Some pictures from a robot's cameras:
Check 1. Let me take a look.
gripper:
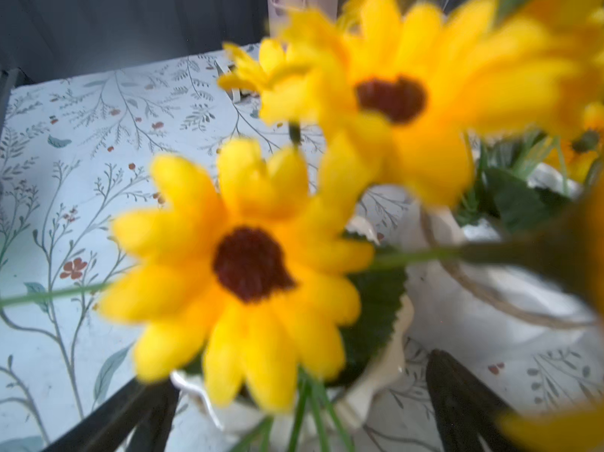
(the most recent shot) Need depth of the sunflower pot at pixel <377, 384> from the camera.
7.3 centimetres.
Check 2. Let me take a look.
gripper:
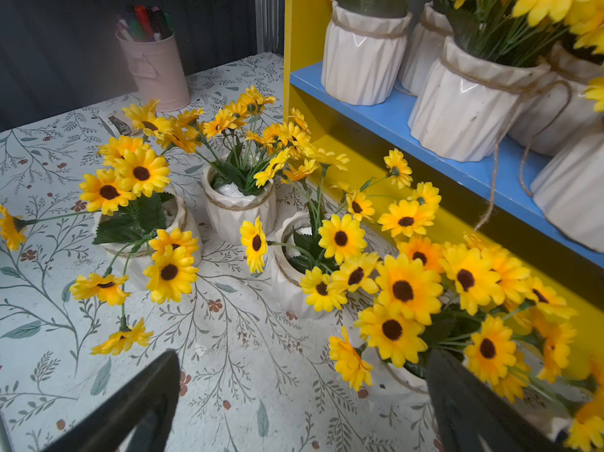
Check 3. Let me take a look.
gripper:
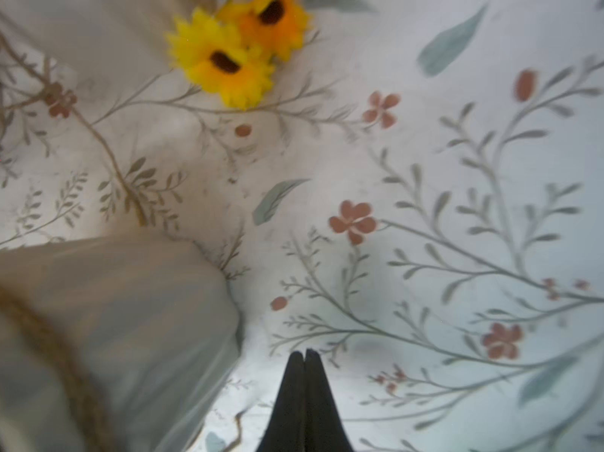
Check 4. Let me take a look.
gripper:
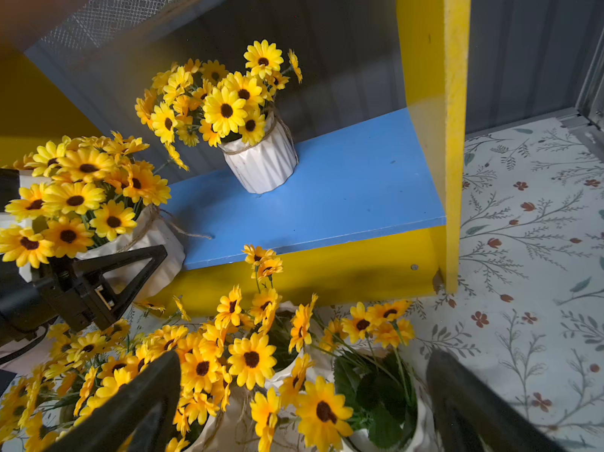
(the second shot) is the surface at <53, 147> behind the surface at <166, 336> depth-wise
Yep.
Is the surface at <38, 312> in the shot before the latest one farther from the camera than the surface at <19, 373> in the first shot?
Nope.
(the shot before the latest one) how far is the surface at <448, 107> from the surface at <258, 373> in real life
14.8 centimetres.
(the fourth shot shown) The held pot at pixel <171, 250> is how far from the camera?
31.9 centimetres.
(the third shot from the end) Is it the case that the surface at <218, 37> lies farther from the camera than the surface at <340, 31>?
Yep.
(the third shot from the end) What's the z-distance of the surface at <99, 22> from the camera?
48.5 centimetres.
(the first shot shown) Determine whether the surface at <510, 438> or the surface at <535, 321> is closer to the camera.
The surface at <510, 438>.
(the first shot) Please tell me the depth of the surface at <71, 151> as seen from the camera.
24.5 centimetres.
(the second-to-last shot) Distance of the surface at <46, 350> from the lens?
6.1 centimetres.
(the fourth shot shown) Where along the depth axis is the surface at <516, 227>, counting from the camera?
33.8 centimetres.
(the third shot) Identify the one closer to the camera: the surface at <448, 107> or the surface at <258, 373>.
The surface at <448, 107>.
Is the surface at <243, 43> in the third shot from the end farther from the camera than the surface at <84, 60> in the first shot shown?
Yep.
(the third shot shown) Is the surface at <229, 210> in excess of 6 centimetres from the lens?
Yep.
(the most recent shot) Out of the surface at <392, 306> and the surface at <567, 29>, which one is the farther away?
The surface at <567, 29>.
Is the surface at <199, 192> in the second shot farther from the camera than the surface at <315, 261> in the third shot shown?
Yep.
